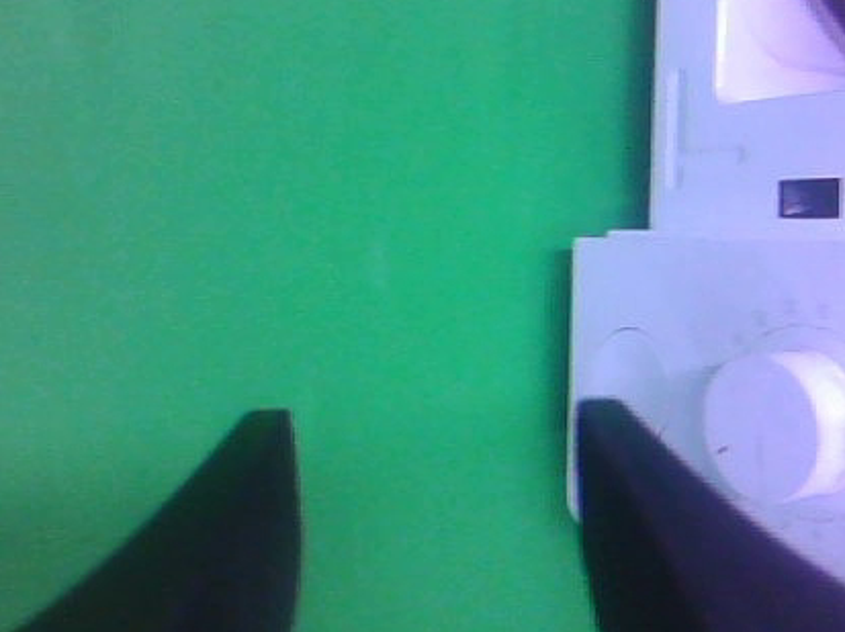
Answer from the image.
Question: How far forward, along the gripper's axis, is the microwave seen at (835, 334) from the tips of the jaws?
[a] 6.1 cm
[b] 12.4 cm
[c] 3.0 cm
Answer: [b]

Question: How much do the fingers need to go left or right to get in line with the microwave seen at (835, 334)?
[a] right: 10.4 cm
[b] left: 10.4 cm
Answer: [a]

